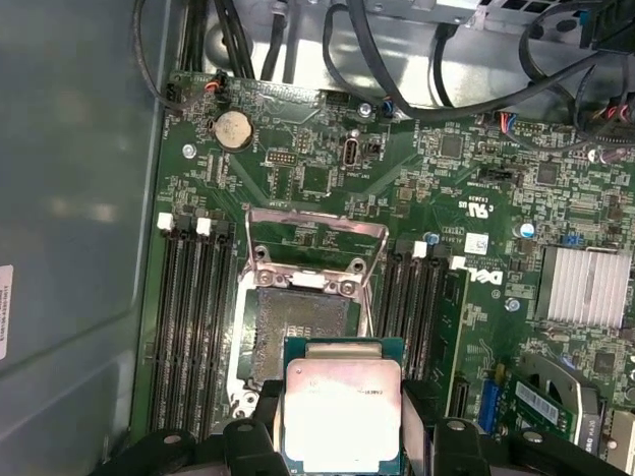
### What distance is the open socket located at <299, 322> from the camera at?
0.229 meters

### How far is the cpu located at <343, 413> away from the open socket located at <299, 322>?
0.086 meters

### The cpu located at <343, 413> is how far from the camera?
0.147 meters

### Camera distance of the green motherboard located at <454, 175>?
0.231 meters

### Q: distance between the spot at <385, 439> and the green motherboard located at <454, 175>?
0.149 meters

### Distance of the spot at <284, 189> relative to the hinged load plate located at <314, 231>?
0.029 meters

